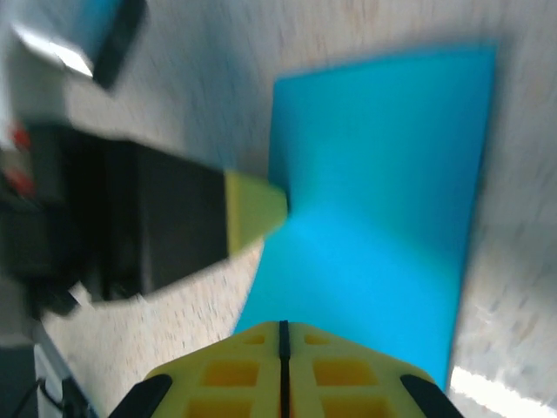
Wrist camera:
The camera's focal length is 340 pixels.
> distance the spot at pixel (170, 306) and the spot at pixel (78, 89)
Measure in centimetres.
24.8 cm
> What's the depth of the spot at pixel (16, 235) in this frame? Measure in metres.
0.095 m
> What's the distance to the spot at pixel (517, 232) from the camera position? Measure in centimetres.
10.1 cm
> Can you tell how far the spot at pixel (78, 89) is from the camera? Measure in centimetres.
34.3 cm
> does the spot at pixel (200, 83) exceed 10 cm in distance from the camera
Yes
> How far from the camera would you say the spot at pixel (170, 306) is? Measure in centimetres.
25.4 cm
